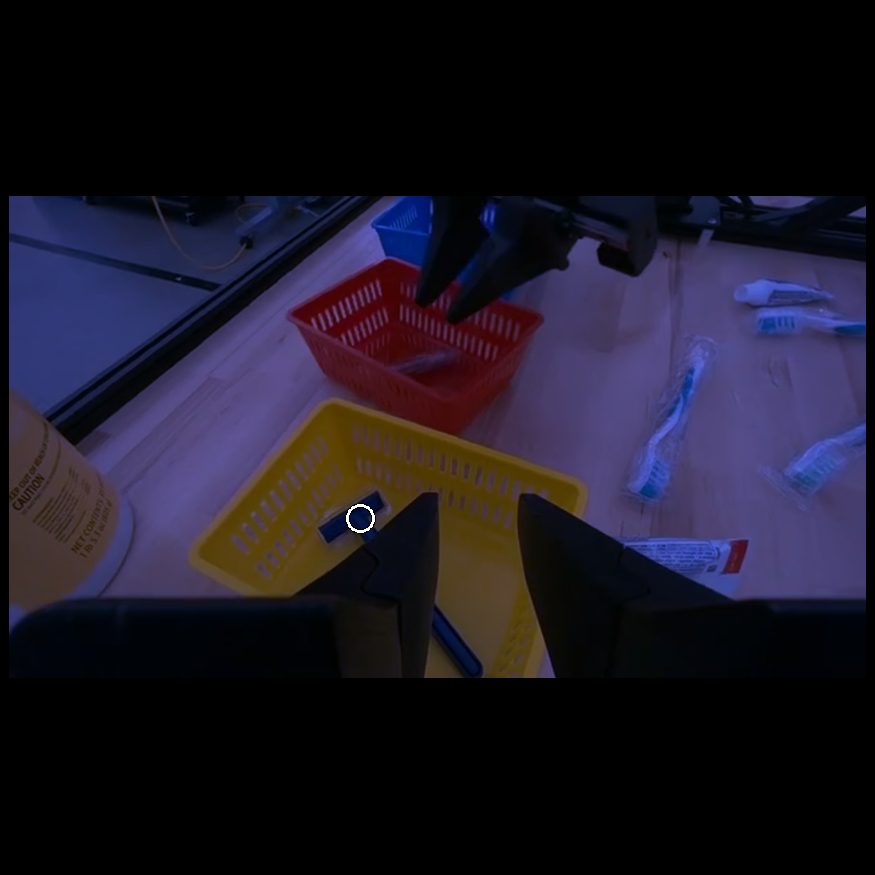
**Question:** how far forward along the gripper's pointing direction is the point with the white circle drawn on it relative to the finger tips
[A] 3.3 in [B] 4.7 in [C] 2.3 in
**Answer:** B

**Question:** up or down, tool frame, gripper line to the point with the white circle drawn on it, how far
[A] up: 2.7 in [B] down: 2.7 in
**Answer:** B

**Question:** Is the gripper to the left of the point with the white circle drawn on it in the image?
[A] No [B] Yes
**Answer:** A

